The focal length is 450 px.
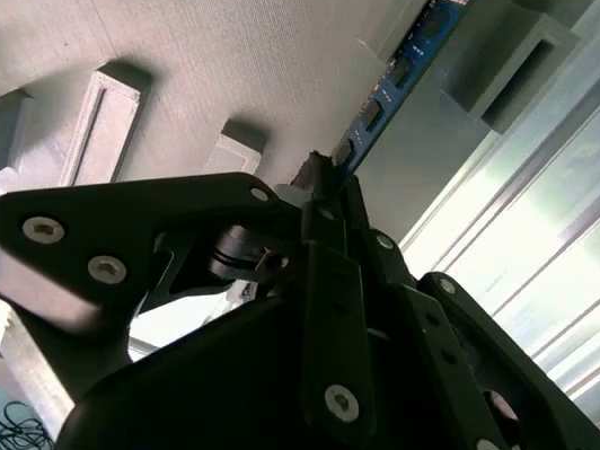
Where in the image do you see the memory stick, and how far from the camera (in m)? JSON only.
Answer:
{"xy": [397, 68], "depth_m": 0.138}

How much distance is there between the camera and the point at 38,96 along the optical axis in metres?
0.164

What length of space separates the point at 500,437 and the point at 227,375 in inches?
1.84

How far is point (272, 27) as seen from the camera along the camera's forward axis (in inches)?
5.94

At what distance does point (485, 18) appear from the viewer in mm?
148

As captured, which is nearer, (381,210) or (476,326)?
(476,326)

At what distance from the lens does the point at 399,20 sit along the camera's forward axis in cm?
13.0

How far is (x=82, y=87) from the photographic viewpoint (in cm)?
16.2

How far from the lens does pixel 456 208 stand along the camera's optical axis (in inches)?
7.66

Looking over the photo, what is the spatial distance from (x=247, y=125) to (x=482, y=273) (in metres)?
0.130

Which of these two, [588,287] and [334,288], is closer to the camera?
[334,288]

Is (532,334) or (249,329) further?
(532,334)

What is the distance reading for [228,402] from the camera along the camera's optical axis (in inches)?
2.62

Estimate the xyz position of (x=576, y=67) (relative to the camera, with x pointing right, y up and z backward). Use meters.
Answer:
(0.102, 0.058, -0.162)

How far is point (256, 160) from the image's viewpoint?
6.46 inches

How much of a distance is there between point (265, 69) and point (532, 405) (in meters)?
0.129

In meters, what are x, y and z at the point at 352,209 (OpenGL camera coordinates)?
(0.017, 0.005, -0.142)
